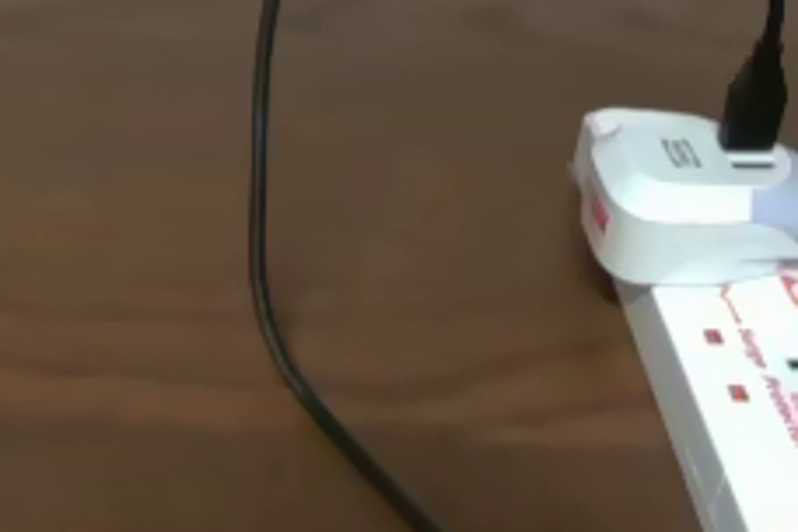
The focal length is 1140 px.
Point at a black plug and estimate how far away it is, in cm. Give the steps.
Position in the image: (757, 85)
Edges: (745, 151), (769, 35)
Span in the image = √((769 − 745)² + (151 − 35)²) = 118 px
Actual span ≈ 3.7 cm
Distance from the camera = focal length × actual span ÷ span in the image = 1140 × 3.7 ÷ 118 = 35.7 cm
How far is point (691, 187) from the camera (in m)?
0.34
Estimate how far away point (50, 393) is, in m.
0.33
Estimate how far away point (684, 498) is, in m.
0.31
